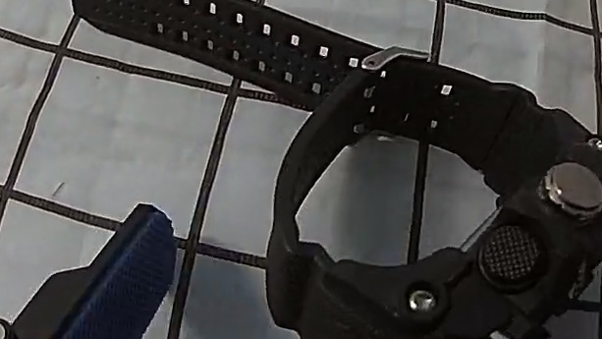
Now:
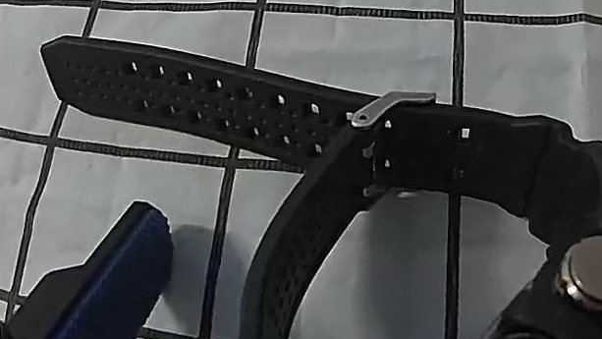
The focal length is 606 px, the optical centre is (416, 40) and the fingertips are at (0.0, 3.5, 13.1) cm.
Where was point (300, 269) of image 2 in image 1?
[304, 181]
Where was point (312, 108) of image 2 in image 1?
[321, 51]
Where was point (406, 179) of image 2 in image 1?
[386, 124]
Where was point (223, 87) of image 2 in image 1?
[242, 22]
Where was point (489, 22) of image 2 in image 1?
[465, 7]
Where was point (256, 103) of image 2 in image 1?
[271, 40]
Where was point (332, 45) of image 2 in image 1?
[331, 5]
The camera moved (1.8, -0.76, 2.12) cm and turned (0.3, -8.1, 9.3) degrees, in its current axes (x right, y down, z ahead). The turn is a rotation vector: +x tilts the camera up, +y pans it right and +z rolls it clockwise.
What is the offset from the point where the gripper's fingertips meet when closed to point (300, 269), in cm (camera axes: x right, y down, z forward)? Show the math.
In image 1: (304, 181)
Lens distortion: large, but it mostly cancels out here
Without the rotation = (304, 181) rotated by (-0.3, 8.1, -9.3) degrees = (415, 192)
Shift in x = 415 - 300 = 115 px
Pixels from centre = 415 - 416 = -1 px
Depth = (focal length · move right - pixels from centre · move ahead) / shift = (606 · 1.8 - (-1) · 2.12) / 115 = (1090.8 - (-2.12)) / 115 = 1092.92 / 115 = 9.5 cm
Right of the camera ≈ -1.9 cm
Down from the camera ≈ 3.8 cm
Offset = (right, down, depth) - fingertips = (-1.9, 3.8, 9.5) - (0.0, 3.5, 13.1) = (-1.9, 0.3, -3.6) cm
Would the fingertips close on that exact spot? maybe
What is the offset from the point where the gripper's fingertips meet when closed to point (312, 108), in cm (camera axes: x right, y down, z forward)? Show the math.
In image 1: (321, 51)
Lens distortion: small
Without the rotation = (321, 51) rotated by (-0.3, 8.1, -9.3) degrees = (410, 62)
Shift in x = 410 - 312 = 98 px
Pixels from centre = 410 - 416 = -6 px
Depth = (focal length · move right - pixels from centre · move ahead) / shift = (606 · 1.8 - (-6) · 2.12) / 98 = (1090.8 - (-12.72)) / 98 = 1103.52 / 98 = 11.3 cm
Right of the camera = (x - centre x) · depth / focal length = (312 - 416) · 11.3 / 606 = -1.9 cm
Down from the camera = (y - centre y) · depth / focal length = (108 - 40) · 11.3 / 606 = 1.3 cm
Offset = (right, down, depth) - fingertips = (-1.9, 1.3, 11.3) - (0.0, 3.5, 13.1) = (-1.9, -2.2, -1.8) cm
Would the fingertips close on that exact spot? no
